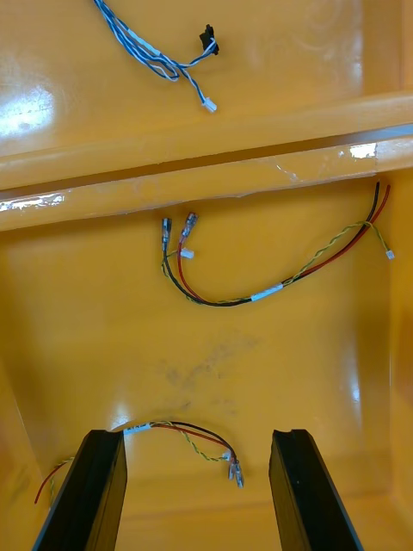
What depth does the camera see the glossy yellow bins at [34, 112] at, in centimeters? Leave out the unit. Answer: 21.5
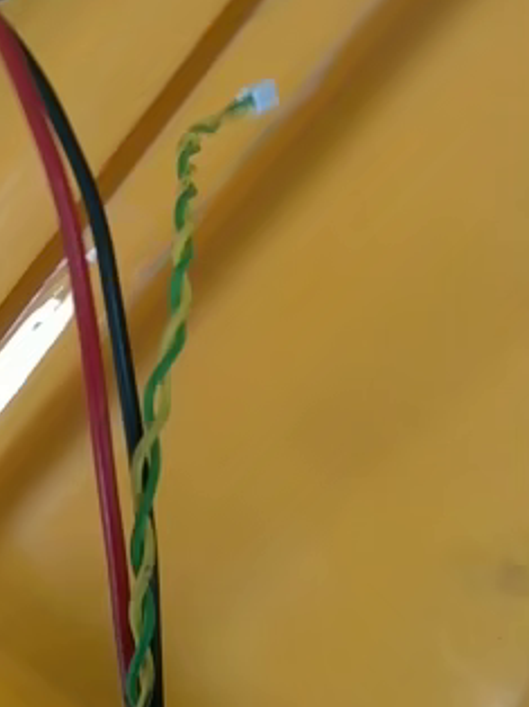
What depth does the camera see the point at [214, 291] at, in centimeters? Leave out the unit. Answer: 24.3
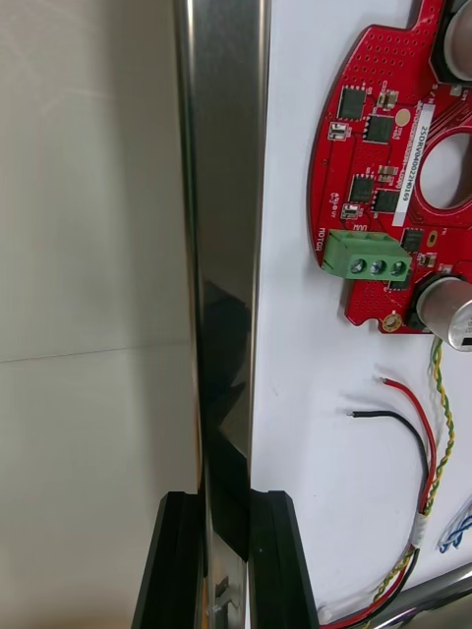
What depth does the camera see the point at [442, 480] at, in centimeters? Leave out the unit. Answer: 20.8
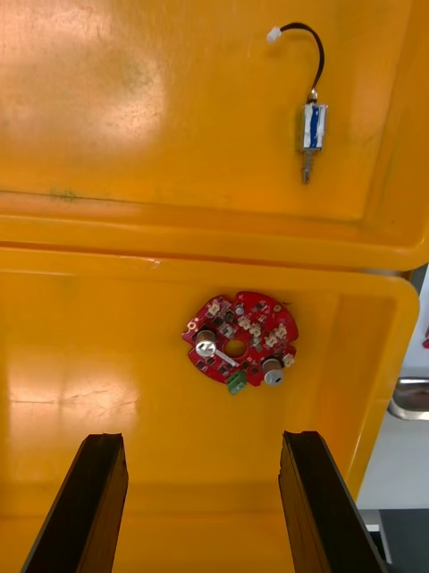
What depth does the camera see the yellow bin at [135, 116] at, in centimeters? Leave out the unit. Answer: 23.8
